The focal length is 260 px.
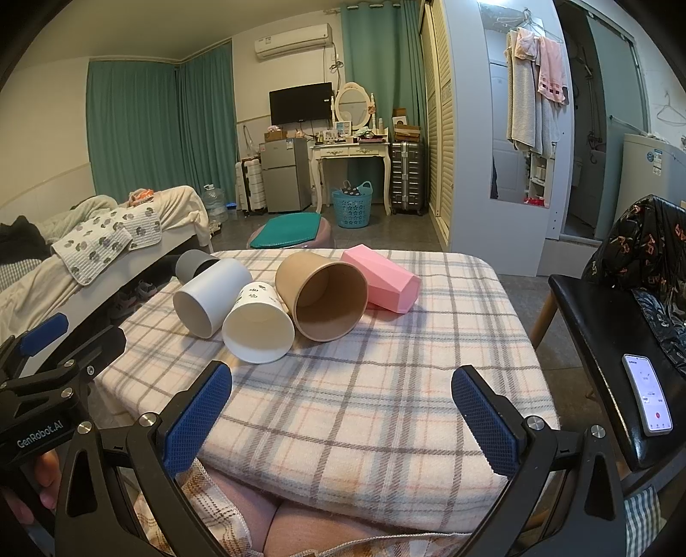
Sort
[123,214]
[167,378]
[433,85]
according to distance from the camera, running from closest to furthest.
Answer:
[167,378] < [123,214] < [433,85]

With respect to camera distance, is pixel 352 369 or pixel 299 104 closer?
pixel 352 369

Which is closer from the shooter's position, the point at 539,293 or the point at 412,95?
the point at 539,293

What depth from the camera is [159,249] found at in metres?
1.286

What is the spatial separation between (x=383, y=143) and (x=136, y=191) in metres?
2.105

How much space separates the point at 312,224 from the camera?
79.3cm

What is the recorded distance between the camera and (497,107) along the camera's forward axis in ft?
3.008

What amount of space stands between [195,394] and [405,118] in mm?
2867

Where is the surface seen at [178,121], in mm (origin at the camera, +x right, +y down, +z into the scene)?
(-2295, -2327, 2613)

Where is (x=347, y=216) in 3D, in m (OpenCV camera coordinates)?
(0.037, -0.582, 2.089)

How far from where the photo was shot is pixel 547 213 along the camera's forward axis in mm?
1107

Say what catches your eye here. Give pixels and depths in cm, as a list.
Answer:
- worktop (386, 385): 22.7 cm

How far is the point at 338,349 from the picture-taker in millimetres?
274

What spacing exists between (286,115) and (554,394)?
3226mm

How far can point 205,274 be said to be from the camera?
30.0cm

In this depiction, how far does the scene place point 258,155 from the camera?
2.589 meters

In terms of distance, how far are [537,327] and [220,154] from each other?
3.690 metres

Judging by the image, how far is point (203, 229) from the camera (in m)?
1.603
